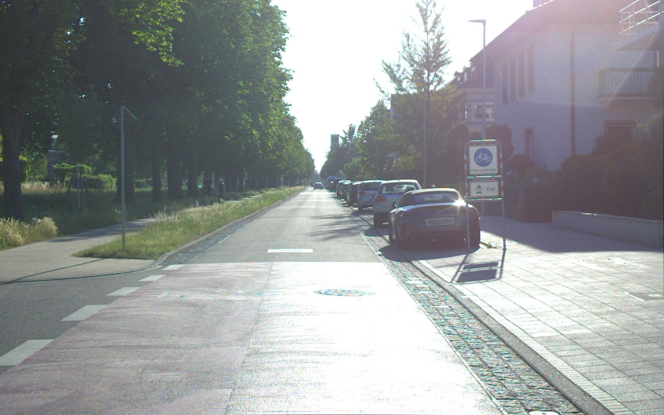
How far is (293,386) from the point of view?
876cm

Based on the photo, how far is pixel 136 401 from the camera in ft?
27.5

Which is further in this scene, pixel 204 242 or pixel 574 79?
pixel 574 79

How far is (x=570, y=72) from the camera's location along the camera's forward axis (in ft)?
155

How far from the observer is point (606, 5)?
4684cm

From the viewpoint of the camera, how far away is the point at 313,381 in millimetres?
9243

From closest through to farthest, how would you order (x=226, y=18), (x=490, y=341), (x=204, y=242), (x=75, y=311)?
(x=490, y=341) → (x=75, y=311) → (x=204, y=242) → (x=226, y=18)

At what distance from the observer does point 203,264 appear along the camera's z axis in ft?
74.6

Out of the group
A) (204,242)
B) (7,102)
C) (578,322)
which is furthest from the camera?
(7,102)

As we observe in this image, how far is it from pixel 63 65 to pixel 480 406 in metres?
28.1

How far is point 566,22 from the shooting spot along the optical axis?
154 feet

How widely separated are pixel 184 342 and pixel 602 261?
34.0 feet

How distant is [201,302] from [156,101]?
41553mm

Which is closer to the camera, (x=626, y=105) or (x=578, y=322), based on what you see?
(x=578, y=322)

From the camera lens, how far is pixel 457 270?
65.5ft

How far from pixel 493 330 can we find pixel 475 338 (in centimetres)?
88

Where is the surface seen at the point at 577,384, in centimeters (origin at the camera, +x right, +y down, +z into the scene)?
(189, 137, 901)

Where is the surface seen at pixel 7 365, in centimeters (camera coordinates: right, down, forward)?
(-277, 139, 1021)

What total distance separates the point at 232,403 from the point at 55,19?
30.0m

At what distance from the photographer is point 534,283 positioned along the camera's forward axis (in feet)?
55.2

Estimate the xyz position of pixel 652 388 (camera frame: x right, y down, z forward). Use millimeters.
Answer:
(2334, 1331, 8585)

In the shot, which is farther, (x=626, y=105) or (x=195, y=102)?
(x=195, y=102)

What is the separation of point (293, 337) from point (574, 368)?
117 inches
